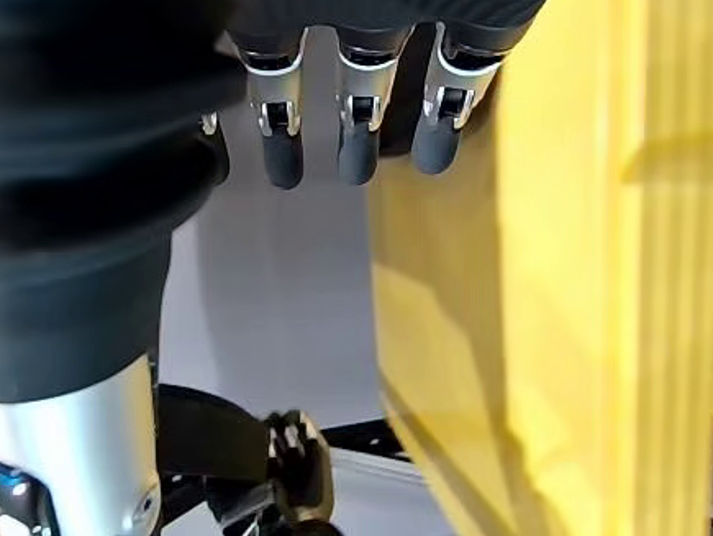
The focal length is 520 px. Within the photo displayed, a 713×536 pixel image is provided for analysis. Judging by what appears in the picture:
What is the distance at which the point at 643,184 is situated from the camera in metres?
0.208

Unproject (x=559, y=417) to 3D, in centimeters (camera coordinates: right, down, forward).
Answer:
(10.4, 7.7, 27.6)

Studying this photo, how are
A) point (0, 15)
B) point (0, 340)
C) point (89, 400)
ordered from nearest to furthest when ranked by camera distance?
1. point (0, 15)
2. point (0, 340)
3. point (89, 400)

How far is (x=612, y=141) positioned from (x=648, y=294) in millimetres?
64

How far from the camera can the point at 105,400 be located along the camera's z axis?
9.1 cm

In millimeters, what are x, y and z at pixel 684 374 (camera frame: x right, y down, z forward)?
(139, 45, 229)

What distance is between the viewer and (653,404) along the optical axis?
0.750 ft

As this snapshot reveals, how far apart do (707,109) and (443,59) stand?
0.139 metres

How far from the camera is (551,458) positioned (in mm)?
289

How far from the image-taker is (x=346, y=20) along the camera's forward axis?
3.27 inches

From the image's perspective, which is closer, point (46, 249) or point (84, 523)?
point (46, 249)

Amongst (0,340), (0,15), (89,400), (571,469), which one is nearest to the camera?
(0,15)

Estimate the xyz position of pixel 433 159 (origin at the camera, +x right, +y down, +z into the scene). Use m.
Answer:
(0.025, -0.035, 0.168)

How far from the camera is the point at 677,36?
0.200 metres

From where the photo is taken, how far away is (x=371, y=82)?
15.6cm

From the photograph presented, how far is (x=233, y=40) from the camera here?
137 mm

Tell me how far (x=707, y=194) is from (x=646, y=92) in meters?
0.050

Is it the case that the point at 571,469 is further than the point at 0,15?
Yes

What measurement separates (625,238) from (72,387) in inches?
8.16

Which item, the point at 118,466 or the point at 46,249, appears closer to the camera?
the point at 46,249

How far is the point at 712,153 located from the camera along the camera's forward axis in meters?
0.212
